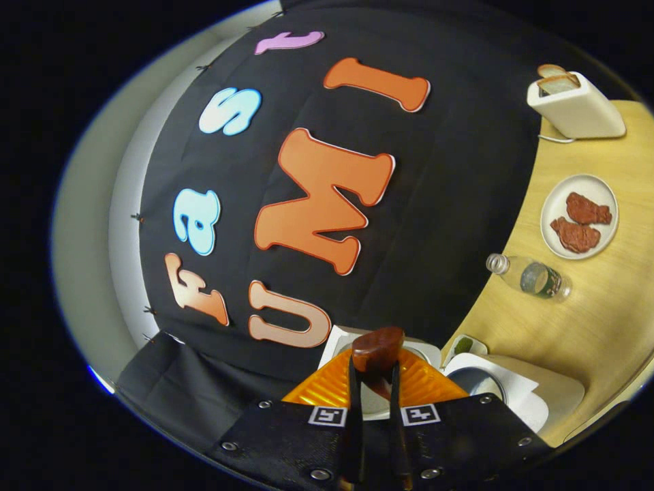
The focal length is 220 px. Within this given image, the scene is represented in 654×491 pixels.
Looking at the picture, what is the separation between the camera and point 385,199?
0.523 meters

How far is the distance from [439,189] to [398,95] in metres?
0.321

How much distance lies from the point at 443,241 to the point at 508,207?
0.812ft

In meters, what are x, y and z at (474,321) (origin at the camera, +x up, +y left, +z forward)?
(-0.255, -0.416, 0.491)

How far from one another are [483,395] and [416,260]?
1.776 feet

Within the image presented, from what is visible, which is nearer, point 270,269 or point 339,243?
point 339,243

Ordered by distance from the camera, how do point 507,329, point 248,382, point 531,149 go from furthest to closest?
point 248,382 → point 531,149 → point 507,329

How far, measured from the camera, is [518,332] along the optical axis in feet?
1.001

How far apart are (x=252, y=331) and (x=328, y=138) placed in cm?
76.1

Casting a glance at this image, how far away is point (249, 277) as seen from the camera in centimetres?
65.5

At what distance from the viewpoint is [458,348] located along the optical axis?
47.4 centimetres

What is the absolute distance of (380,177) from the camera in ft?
1.662

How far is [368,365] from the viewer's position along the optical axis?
0.096 metres

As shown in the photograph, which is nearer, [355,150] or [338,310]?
[355,150]

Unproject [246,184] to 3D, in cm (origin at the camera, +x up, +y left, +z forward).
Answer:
(19.1, 23.2, 56.8)

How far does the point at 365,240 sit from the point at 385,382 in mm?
481

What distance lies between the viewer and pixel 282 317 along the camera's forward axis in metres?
0.692

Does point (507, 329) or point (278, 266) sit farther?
point (278, 266)

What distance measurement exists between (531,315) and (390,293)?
39.4cm

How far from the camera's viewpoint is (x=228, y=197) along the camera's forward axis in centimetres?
59.0

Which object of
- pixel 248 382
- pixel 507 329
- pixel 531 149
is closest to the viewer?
pixel 507 329

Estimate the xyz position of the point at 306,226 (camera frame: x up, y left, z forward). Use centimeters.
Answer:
(5.5, 5.5, 57.0)

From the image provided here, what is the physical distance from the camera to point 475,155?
444 millimetres
